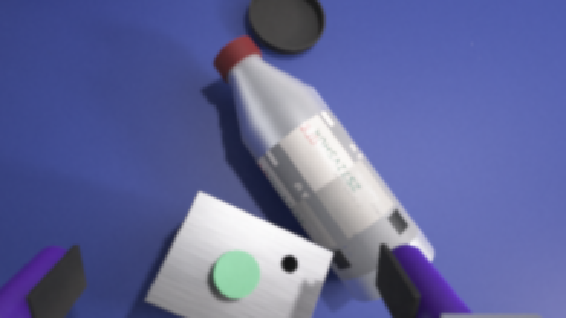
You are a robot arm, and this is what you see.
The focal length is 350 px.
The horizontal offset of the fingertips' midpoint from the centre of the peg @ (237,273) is 0.8 cm.
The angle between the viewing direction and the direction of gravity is 21 deg.
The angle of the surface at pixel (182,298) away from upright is 90 deg.
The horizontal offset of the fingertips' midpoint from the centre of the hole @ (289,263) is 3.2 cm.
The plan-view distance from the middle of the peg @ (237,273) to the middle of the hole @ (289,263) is 2.6 cm.
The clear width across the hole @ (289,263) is 0.8 cm.
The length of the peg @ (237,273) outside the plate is 0.9 cm.
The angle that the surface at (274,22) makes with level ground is 0 deg.
